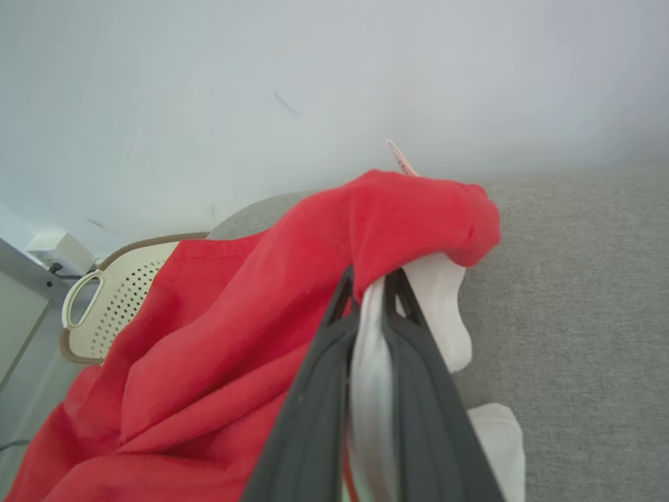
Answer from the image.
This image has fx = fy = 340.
Which sits further from the lens, pixel 249,109 or pixel 564,210?
Answer:
pixel 249,109
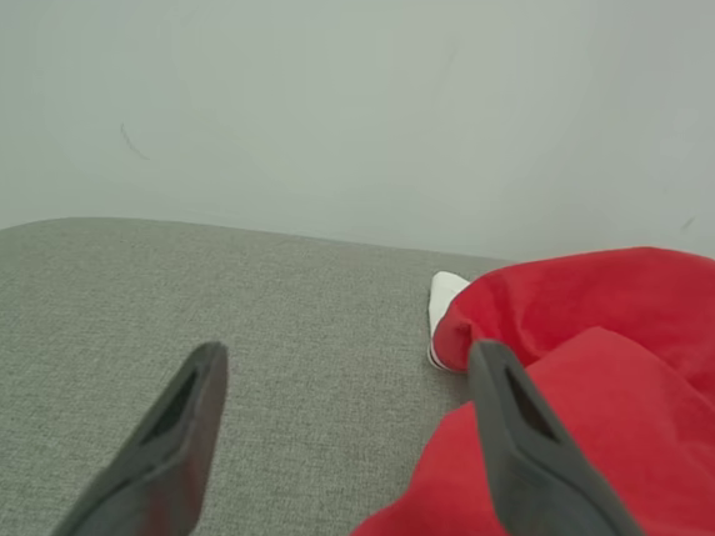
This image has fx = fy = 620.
Which sits further from the lens, pixel 551,139 or pixel 26,424?
Answer:
pixel 551,139
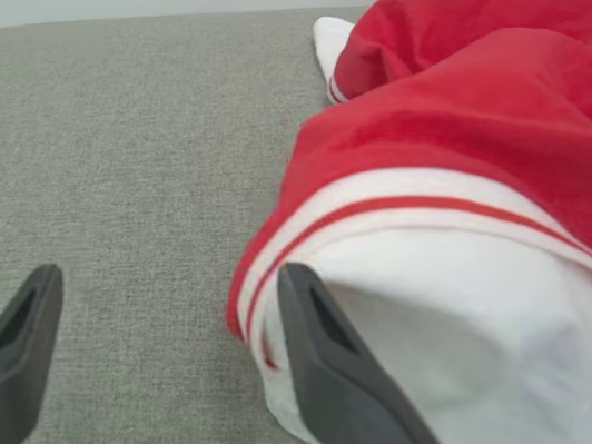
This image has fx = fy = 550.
Which sits further from the lens, pixel 540,424 or pixel 29,318?
Answer:
pixel 540,424
